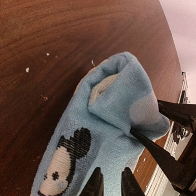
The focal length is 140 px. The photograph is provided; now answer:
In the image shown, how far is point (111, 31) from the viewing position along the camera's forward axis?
16.0 centimetres

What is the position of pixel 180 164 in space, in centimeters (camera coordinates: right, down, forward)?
(7.5, 6.1, 10.0)

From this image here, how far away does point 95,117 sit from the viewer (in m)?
0.11

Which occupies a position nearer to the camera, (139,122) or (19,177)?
(19,177)

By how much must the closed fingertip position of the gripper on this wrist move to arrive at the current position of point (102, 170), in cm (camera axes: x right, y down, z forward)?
(-0.7, 1.1, 2.4)

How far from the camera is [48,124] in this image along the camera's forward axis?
0.10m

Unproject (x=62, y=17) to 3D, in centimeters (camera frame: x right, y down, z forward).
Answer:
(-3.5, -7.4, 11.1)

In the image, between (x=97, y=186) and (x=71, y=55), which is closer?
(x=97, y=186)

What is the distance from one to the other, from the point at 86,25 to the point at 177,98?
1.166 ft

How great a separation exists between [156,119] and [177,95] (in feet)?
0.97

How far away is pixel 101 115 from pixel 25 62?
0.240 feet

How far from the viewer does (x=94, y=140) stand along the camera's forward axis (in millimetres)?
108

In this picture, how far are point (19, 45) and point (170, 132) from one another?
1.174ft

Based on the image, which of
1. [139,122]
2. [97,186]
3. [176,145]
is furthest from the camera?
[176,145]

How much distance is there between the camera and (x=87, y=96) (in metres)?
0.11

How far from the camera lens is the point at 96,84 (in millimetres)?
115

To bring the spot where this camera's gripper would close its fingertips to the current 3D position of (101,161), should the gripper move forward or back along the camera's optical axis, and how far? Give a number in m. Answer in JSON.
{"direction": "forward", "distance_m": 0.024}

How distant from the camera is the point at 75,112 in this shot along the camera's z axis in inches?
3.91

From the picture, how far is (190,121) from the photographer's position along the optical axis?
0.419 ft

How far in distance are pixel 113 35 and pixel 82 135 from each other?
128 mm

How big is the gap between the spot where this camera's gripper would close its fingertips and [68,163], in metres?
0.03

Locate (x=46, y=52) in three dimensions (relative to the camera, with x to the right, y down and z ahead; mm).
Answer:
(-42, -36, 102)

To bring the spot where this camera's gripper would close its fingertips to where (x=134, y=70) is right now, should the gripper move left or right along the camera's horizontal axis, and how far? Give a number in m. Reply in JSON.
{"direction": "right", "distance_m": 0.019}

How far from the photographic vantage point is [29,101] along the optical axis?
0.09 metres

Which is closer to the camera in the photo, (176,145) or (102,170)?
(102,170)

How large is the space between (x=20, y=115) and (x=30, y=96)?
0.02m

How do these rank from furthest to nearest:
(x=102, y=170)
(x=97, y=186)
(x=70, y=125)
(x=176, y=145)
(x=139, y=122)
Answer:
(x=176, y=145), (x=139, y=122), (x=102, y=170), (x=70, y=125), (x=97, y=186)
